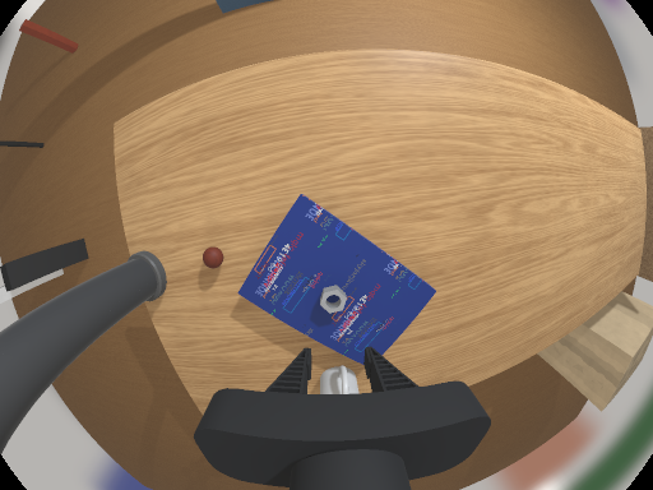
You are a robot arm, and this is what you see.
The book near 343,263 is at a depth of 12.7 inches.
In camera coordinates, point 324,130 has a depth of 12.4 inches.
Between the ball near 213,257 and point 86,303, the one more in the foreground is point 86,303.
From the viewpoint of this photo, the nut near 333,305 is 12.9 inches away.
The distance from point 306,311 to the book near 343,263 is 3.5 inches.
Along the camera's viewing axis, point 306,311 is 13.3 inches out.
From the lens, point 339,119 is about 12.3 inches away.
